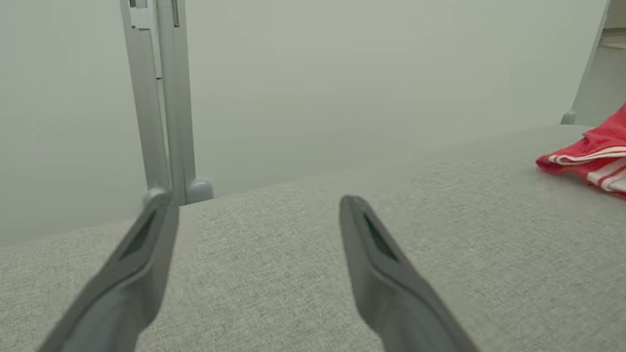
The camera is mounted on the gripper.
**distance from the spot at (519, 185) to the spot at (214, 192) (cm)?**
42.6 cm

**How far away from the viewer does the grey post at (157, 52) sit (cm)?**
50.3 cm

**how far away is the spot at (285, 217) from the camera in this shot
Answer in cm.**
28.7 cm

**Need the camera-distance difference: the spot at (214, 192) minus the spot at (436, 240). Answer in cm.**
36.4 cm

